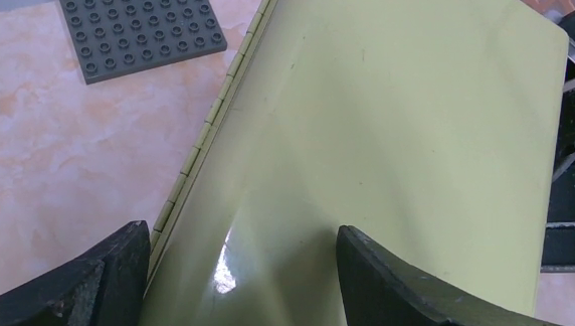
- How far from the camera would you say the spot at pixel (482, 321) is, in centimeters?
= 7.3
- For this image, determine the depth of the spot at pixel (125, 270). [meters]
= 0.113
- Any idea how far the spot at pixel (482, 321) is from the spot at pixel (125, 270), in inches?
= 3.4
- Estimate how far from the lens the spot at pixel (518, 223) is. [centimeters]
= 19.2
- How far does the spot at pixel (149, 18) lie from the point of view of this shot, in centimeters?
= 37.8
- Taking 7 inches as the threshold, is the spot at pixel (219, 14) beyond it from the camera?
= yes
